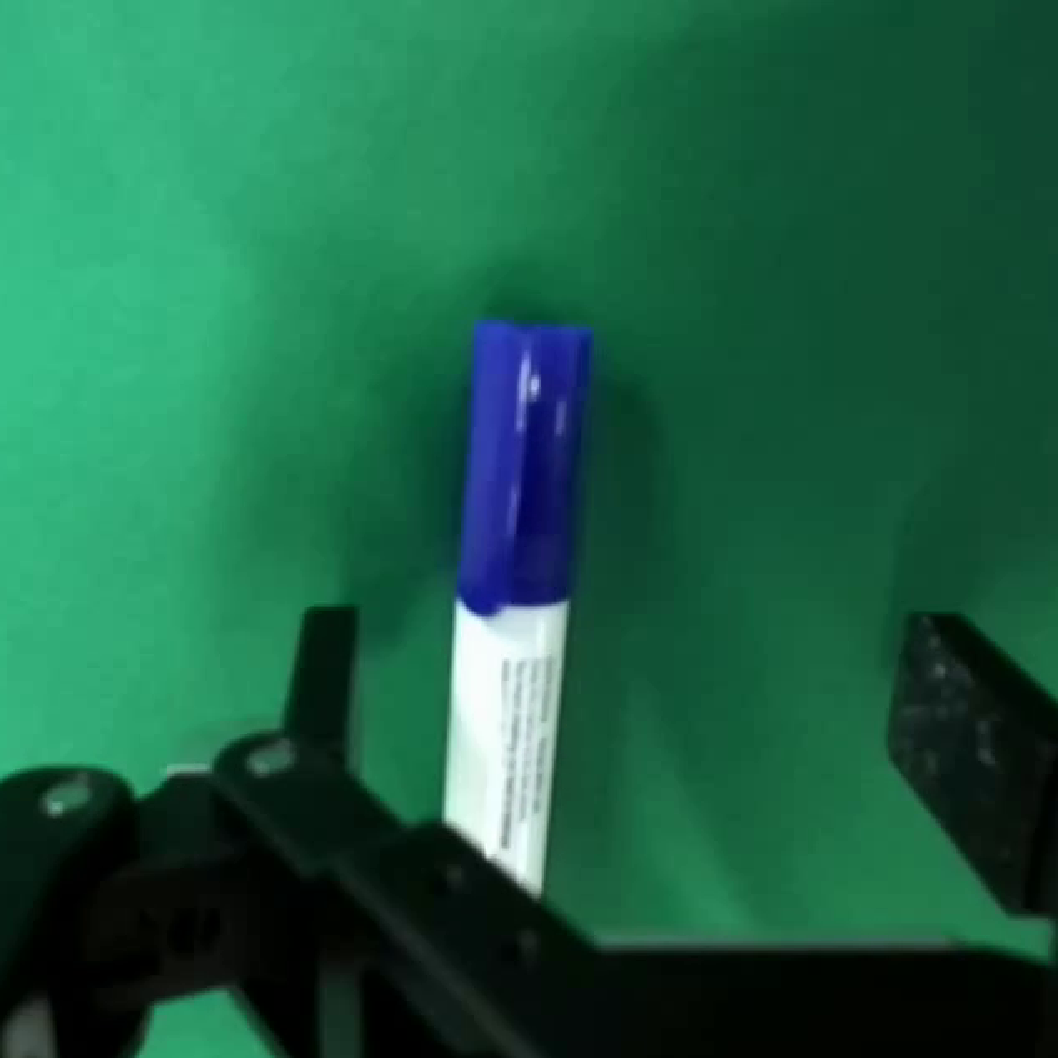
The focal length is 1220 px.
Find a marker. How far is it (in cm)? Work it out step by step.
Position in the image: (508, 618)
Opposite edges: (455, 602), (567, 611)
Size in pixels = √((567 − 455)² + (611 − 602)²) = 112 px
Real size ≈ 1.5 cm
Depth = focal length × real size / size in pixels = 1220 × 1.5 / 112 = 16.3 cm
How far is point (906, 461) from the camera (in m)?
0.174
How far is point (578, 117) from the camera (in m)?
0.161
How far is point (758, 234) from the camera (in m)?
0.166
